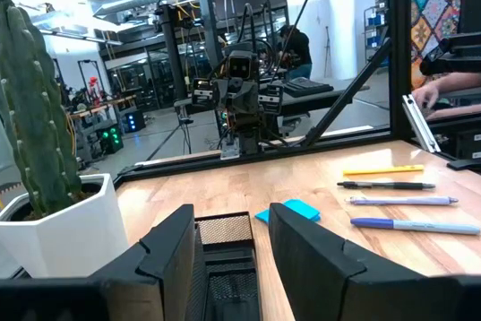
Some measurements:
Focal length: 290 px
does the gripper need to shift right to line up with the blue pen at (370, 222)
yes
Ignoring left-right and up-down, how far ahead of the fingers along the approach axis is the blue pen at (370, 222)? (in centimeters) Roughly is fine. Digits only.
25
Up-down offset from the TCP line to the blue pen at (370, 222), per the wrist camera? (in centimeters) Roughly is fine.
16 down
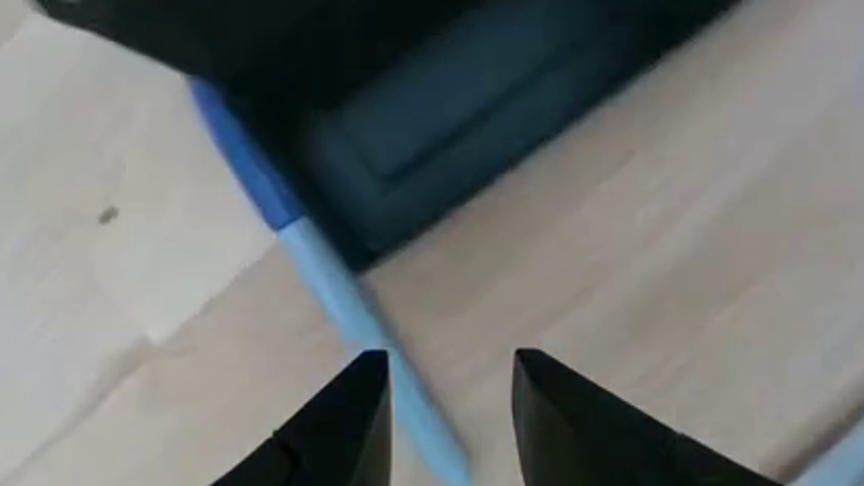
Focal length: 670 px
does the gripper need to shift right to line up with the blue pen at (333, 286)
no
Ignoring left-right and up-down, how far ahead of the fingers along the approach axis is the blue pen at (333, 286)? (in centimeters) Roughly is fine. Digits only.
7
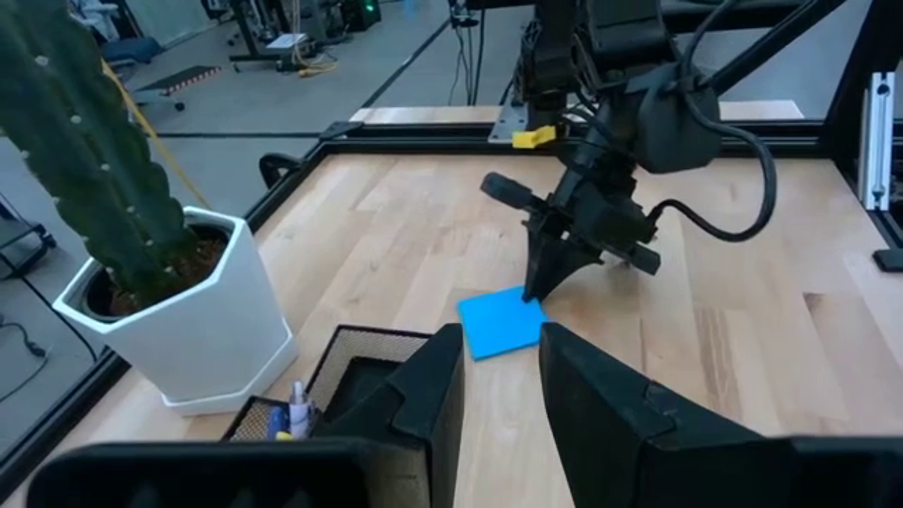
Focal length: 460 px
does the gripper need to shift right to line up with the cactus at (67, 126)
no
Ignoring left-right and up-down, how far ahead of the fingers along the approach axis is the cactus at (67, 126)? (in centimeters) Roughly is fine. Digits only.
18
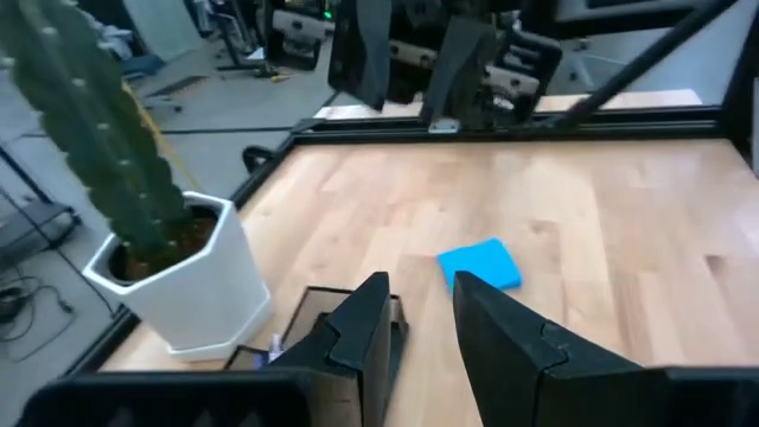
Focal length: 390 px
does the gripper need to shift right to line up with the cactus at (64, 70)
no
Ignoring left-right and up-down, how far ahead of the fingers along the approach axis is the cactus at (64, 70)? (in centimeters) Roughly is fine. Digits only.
18
